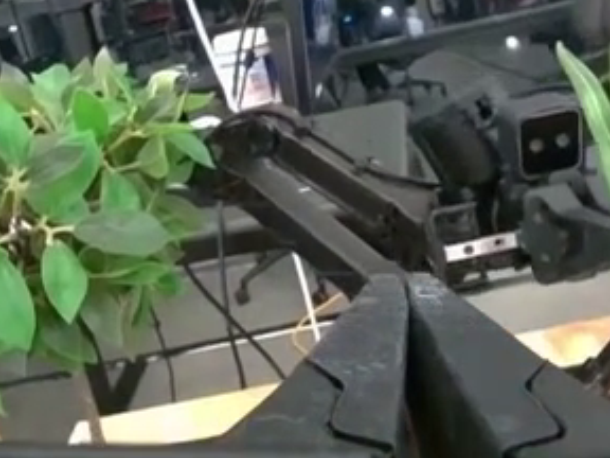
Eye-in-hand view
is the camera less than 550 cm away from the point at 272,329
A) No
B) Yes
Answer: B) Yes
I need to know: is the point at 558,234 nearer the camera than the point at 431,293 is?
A) Yes
B) No
Answer: B) No
How far is it from the point at 431,293 over to the point at 272,329?
A) 259.2 cm
B) 447.4 cm
C) 1332.9 cm
D) 772.2 cm
Answer: A) 259.2 cm
